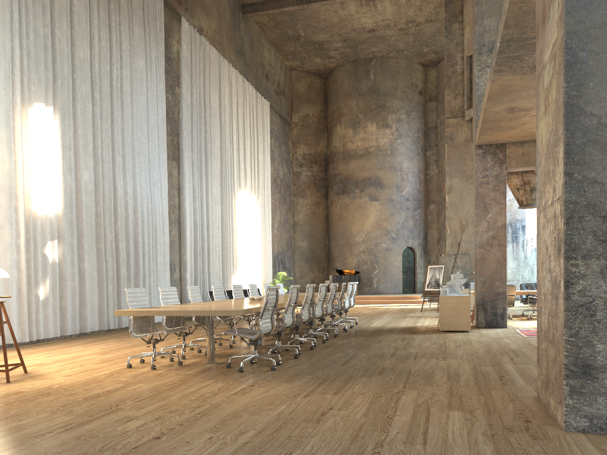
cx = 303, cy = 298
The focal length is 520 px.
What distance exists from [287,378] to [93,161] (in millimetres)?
7879

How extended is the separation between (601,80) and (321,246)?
77.2ft

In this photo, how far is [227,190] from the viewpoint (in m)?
17.9

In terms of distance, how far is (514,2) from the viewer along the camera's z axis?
17.2ft

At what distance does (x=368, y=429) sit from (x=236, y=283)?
1510 cm

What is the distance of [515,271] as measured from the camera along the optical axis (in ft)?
77.0

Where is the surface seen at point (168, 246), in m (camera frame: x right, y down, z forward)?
(-3.64, -1.38, 14.08)

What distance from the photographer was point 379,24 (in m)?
21.5

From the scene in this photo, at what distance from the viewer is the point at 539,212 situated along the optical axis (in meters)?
4.48

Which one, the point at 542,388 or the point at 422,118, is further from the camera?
the point at 422,118

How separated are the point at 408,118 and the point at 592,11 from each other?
22.7 m

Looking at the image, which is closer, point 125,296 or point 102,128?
point 102,128

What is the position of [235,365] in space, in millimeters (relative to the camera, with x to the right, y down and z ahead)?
(-887, 872, 6745)

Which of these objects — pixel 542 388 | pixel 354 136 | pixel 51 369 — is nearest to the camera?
pixel 542 388

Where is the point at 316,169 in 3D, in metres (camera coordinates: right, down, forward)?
(0.68, -6.56, 26.66)

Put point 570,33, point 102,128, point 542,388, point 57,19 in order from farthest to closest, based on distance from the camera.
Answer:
1. point 102,128
2. point 57,19
3. point 542,388
4. point 570,33

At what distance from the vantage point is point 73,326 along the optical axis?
10430mm

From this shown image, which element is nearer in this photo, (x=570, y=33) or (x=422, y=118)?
(x=570, y=33)

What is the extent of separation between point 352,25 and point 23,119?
16.3m

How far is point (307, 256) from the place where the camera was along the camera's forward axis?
26.5m

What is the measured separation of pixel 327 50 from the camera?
2380 centimetres

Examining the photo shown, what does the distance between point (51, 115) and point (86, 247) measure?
8.45 ft

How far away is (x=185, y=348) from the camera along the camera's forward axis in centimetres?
768
